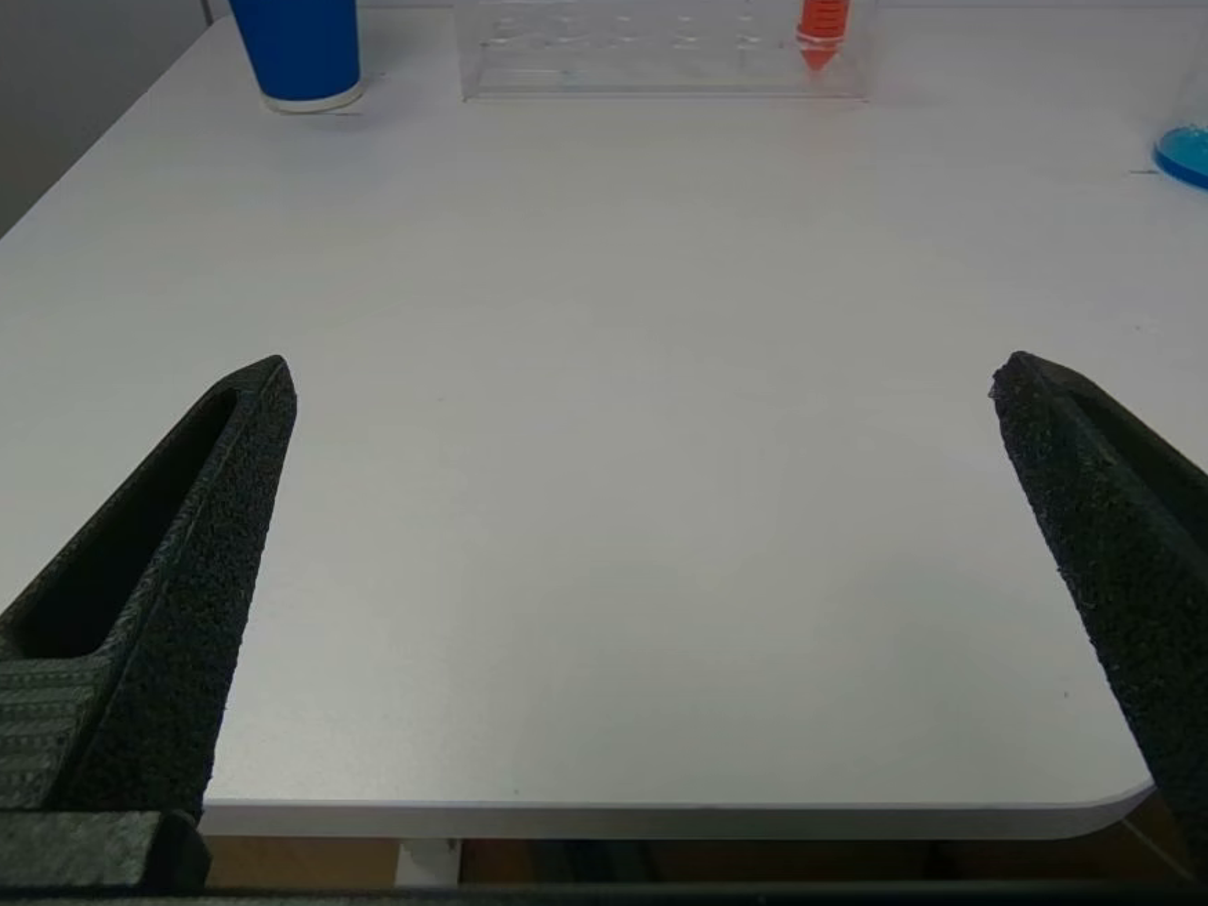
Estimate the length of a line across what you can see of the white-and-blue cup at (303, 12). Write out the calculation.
Physical span ≈ 6.4 cm
Endpoints: (235, 16), (354, 10)
Span in pixels = √((354 - 235)² + (16 - 10)²) = 119 px
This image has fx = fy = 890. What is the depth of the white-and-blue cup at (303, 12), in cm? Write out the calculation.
Distance from the camera = focal length × physical span / span in pixels = 890 × 6.4 / 119 = 47.9 cm
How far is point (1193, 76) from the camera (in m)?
0.433
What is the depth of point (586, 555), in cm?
26.4
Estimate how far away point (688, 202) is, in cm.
42.9
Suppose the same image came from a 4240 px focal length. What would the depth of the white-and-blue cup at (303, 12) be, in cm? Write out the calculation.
Distance from the camera = focal length × physical span / span in pixels = 4240 × 6.4 / 119 = 228.0 cm
